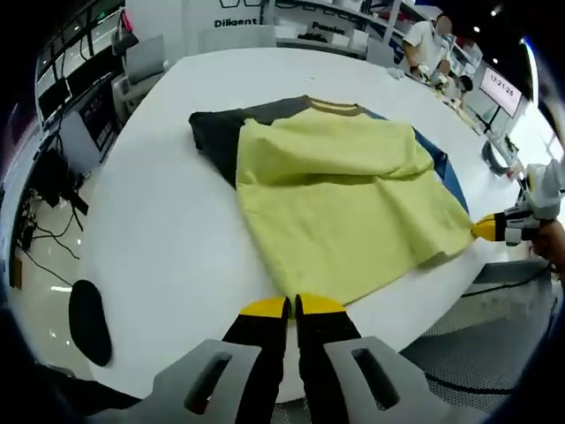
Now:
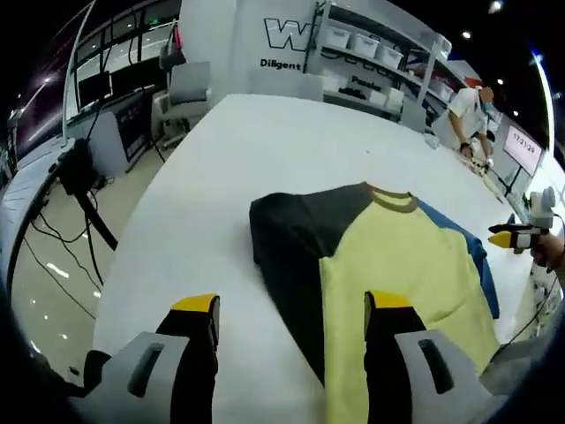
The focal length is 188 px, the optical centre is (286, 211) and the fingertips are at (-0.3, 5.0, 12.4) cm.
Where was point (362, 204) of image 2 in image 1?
[297, 109]
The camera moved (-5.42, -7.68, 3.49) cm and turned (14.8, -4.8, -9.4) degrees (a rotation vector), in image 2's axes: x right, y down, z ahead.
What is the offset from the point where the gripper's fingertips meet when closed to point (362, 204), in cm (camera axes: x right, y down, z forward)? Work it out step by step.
Same point in image 1: (297, 109)
Lens distortion: significant, but it mostly cancels in the depth
With the camera's turn undone = (297, 109) rotated by (-14.8, 4.8, 9.4) degrees = (323, 168)
Parallax in x = 323 - 362 = -39 px
Pixels from centre = 323 - 286 = 37 px
Depth = (focal length × move right - pixels from centre × move ahead) / parallax = (188 × (-5.42) - 37 × 3.49) / (-39) = (-1018.96 - 129.13) / (-39) = -1148.09 / (-39) = 29.4 cm
Right of the camera ≈ 12.6 cm
Down from the camera ≈ -1.2 cm
Offset = (right, down, depth) - fingertips = (12.6, -1.2, 29.4) - (-0.3, 5.0, 12.4) = (12.9, -6.2, 17.0) cm
Would closing now pinch that exact spot? no
